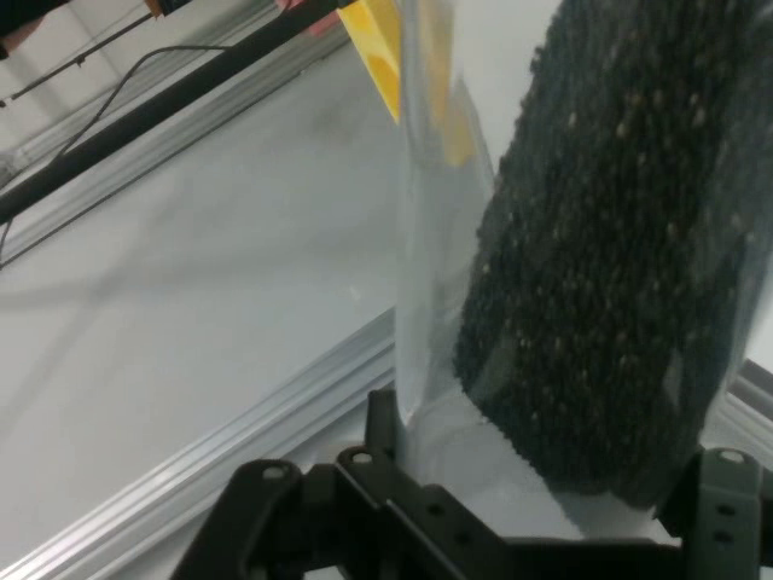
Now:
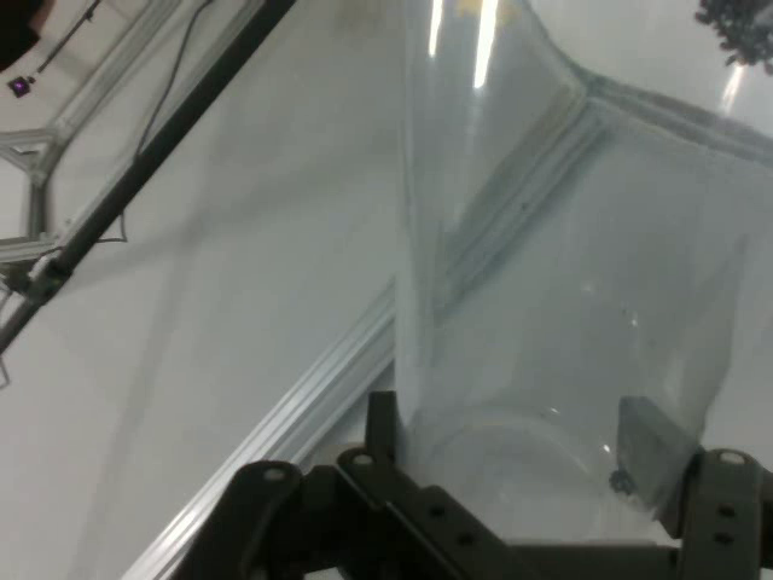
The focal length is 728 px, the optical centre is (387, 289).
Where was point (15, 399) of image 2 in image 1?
out of view
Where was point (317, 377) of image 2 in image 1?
[171, 472]
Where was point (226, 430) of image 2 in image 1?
[61, 509]
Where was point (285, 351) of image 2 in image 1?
[154, 434]
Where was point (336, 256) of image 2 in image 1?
[239, 346]
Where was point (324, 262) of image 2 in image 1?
[225, 350]
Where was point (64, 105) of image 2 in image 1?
[27, 137]
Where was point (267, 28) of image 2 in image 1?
[206, 85]
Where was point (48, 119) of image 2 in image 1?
[7, 145]
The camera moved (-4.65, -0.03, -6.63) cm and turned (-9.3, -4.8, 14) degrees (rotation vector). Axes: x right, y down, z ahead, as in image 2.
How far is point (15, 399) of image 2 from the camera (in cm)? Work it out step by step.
Same point in image 1: out of view, so can't triangulate
Depth by eye ~ 200.4 cm
